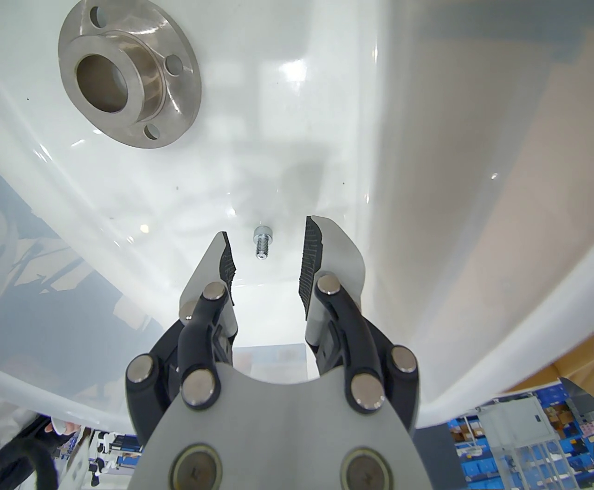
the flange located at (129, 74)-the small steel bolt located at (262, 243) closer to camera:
The flange
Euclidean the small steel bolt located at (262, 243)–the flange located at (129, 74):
3.9 inches
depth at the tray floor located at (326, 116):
4.0 inches
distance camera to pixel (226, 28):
3.1 inches
